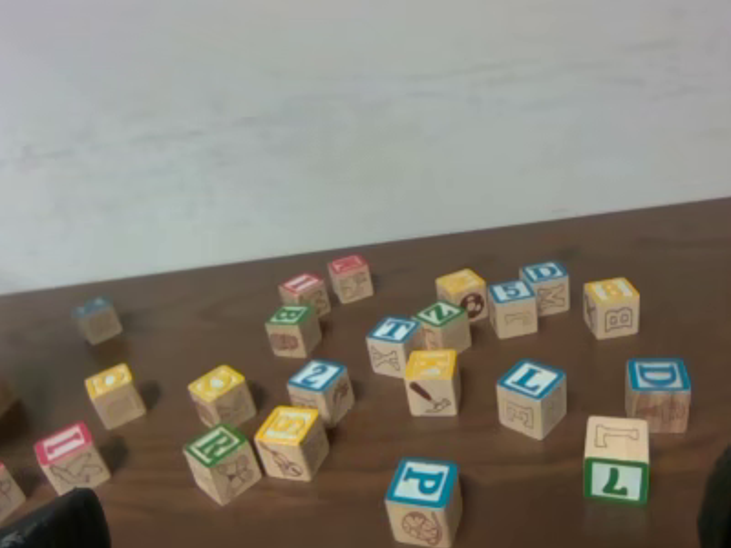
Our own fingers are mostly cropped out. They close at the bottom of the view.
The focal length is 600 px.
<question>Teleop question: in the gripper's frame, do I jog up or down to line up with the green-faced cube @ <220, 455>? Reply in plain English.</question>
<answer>For pointing at the green-faced cube @ <220, 455>, the required vertical shift in gripper coordinates is down.</answer>
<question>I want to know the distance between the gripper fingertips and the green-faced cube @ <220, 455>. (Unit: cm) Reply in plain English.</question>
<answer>It measures 25.8 cm.</answer>
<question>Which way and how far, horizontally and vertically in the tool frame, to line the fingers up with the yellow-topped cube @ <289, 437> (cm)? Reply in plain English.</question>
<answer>The sideways and vertical offset from the gripper's axis to the yellow-topped cube @ <289, 437> is 6.3 cm left and 12.4 cm down.</answer>
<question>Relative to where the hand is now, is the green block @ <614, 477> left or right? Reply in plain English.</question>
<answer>That's right.</answer>
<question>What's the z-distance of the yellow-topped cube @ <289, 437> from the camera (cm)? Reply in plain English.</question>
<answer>Close to 33.4 cm.</answer>
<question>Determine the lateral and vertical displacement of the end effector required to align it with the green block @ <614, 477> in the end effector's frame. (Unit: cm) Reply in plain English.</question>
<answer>Aligning the claw with the green block @ <614, 477> in the end effector's frame takes 10.4 cm right and 11.7 cm down.</answer>
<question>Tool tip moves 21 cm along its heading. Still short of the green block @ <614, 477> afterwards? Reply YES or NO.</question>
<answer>NO</answer>
